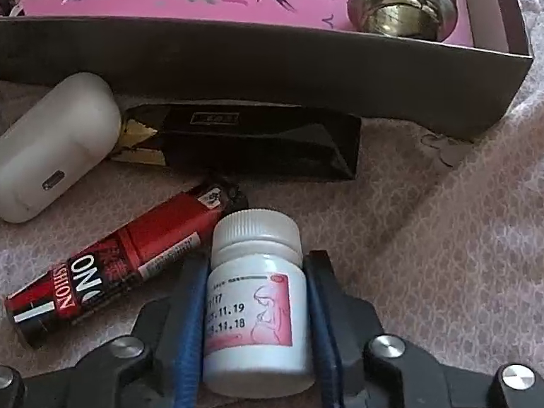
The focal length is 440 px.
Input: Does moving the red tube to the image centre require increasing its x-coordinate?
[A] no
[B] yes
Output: B
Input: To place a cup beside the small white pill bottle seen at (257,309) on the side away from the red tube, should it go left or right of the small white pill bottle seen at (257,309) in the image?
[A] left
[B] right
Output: B
